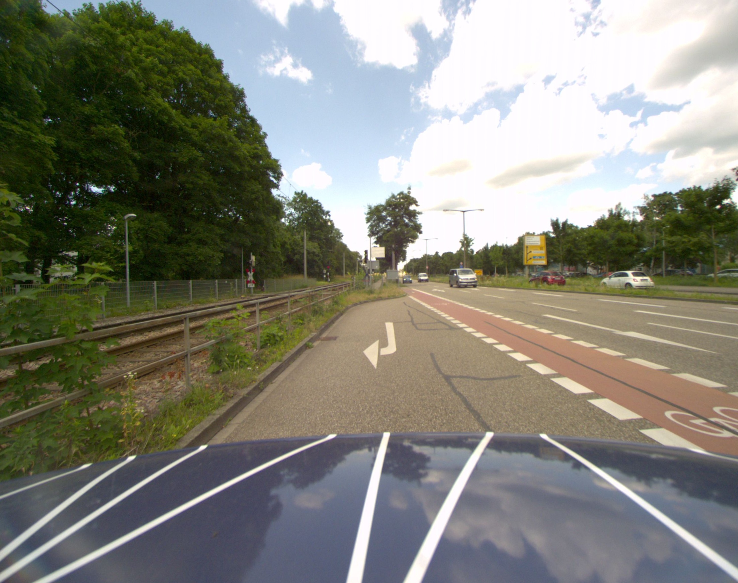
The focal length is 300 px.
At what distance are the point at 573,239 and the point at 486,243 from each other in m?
30.7

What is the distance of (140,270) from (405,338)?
20.8 metres

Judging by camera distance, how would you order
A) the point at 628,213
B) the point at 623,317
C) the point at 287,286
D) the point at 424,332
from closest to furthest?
the point at 424,332 < the point at 623,317 < the point at 287,286 < the point at 628,213

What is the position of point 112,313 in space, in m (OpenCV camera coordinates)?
(-11.87, 1.00, 15.10)

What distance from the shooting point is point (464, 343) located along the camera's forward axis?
706 cm

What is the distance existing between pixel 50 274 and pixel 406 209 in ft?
139

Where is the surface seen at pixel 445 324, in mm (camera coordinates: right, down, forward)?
(2498, 1062, 9746)

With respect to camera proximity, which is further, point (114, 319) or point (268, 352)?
point (114, 319)

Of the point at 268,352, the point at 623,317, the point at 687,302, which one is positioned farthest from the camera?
the point at 687,302

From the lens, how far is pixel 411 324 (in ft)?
33.5

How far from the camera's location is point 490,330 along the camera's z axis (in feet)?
27.7

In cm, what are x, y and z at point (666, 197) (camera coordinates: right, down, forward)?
(4761, -1501, 4510)

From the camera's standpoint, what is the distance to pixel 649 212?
180 feet

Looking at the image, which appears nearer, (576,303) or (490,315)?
(490,315)

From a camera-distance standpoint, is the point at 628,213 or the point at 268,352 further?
the point at 628,213

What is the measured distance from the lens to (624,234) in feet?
98.7

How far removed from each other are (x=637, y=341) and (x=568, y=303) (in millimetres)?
8180

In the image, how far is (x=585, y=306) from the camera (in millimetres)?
12184

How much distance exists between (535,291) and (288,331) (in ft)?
64.4

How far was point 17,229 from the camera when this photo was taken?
13147 mm

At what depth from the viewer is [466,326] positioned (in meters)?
9.14

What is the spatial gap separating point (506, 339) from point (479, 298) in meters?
11.3

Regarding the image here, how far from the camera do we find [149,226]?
18.5m
